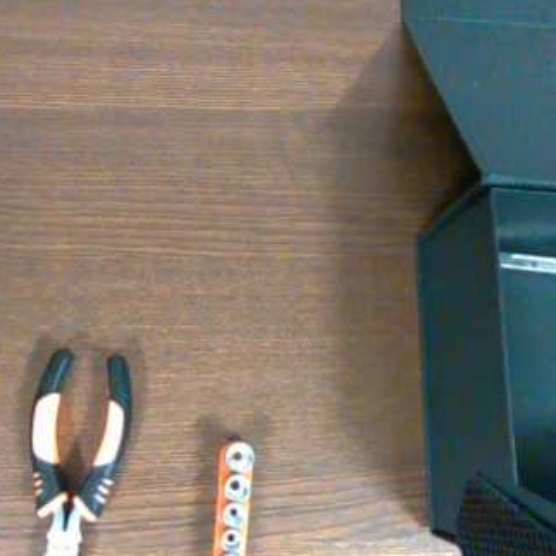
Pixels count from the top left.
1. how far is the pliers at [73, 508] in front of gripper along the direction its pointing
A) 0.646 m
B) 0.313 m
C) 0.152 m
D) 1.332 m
C
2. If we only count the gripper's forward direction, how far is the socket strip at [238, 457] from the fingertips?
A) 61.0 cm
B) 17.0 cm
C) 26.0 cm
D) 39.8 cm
B
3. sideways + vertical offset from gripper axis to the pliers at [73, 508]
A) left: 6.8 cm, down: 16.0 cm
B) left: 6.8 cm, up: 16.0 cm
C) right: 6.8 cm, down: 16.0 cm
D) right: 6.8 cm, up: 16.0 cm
A
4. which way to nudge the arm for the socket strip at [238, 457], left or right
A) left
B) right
B
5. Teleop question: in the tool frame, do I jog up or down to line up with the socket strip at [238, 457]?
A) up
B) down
B
